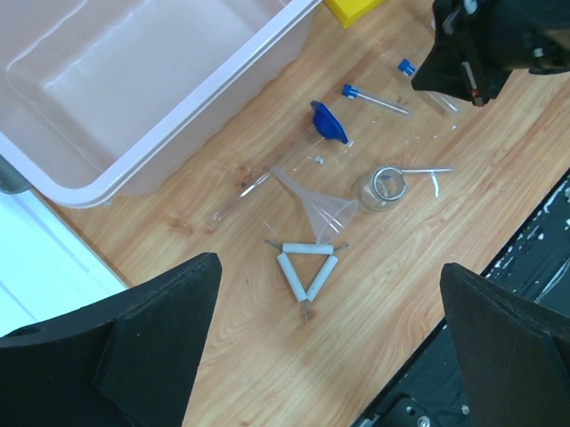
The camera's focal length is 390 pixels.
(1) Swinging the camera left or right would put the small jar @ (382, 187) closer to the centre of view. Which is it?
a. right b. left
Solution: a
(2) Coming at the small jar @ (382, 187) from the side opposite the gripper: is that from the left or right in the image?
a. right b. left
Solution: a
